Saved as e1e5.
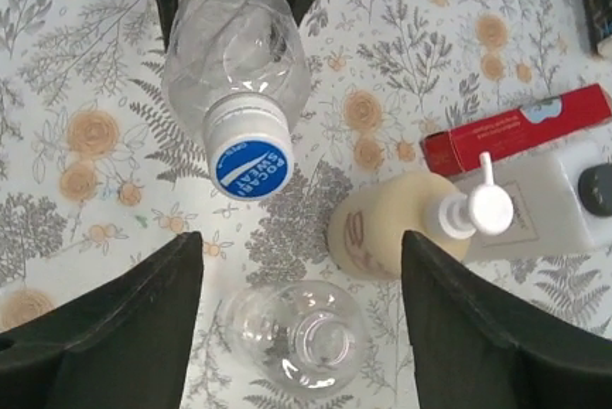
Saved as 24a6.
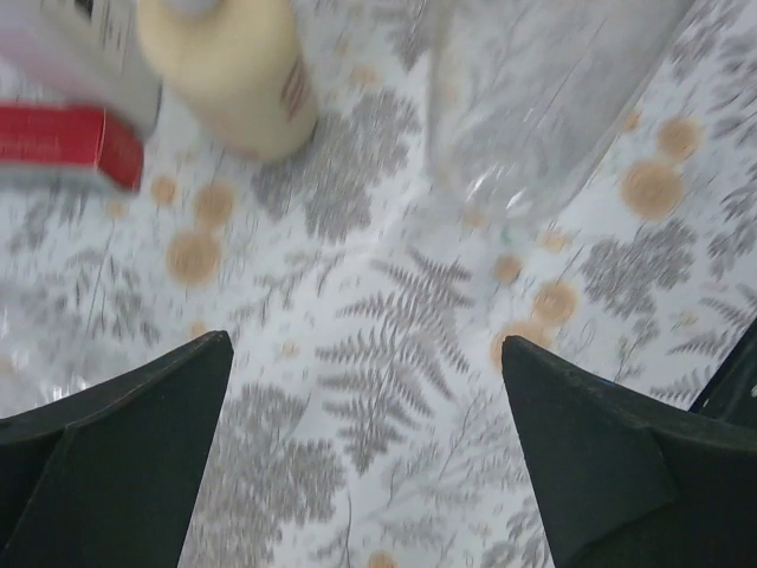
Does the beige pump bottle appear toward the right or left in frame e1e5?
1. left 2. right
2. right

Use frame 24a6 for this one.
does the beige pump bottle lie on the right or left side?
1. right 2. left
2. left

